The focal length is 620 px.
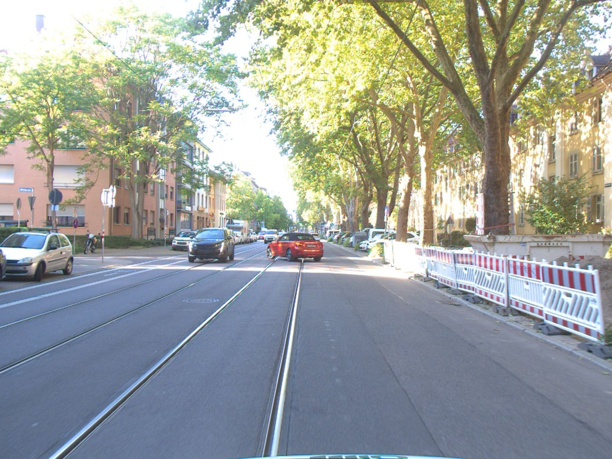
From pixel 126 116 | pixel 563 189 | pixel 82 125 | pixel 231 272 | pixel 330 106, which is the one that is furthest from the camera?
pixel 126 116

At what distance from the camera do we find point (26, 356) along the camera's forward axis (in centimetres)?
759

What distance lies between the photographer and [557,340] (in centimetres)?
935

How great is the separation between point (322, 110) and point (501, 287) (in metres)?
16.9

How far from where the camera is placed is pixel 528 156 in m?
49.8

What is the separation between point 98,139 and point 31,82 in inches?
207

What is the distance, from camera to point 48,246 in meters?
20.0

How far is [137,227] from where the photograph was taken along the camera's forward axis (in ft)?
158

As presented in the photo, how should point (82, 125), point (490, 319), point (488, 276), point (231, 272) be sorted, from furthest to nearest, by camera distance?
point (82, 125), point (231, 272), point (488, 276), point (490, 319)

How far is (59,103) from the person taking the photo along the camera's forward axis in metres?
38.2

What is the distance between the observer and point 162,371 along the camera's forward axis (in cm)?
688

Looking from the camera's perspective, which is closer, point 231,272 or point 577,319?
point 577,319

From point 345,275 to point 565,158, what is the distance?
2739 centimetres

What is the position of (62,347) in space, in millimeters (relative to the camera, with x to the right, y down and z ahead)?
(-3152, 1453, 8122)

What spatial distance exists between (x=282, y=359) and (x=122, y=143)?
120ft

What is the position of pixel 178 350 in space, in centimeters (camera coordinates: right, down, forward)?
(-164, 149, 801)

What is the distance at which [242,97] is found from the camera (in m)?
50.7

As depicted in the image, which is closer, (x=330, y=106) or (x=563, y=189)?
(x=330, y=106)

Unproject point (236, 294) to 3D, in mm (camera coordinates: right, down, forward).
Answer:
(-1686, 1509, 15102)

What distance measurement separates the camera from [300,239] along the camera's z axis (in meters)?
31.8

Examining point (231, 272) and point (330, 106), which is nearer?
point (231, 272)

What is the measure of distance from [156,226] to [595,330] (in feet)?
188

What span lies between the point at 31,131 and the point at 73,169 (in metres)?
9.38
